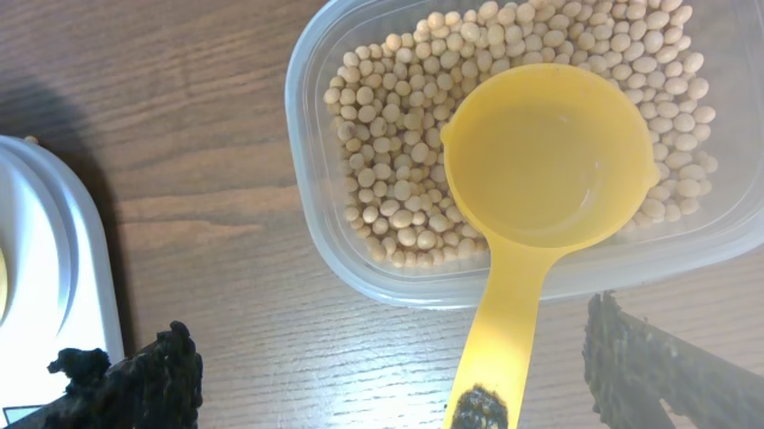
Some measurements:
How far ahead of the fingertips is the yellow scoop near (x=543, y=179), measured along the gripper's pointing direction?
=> 7 cm
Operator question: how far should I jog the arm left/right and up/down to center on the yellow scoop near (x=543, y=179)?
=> right by 6 cm and up by 2 cm
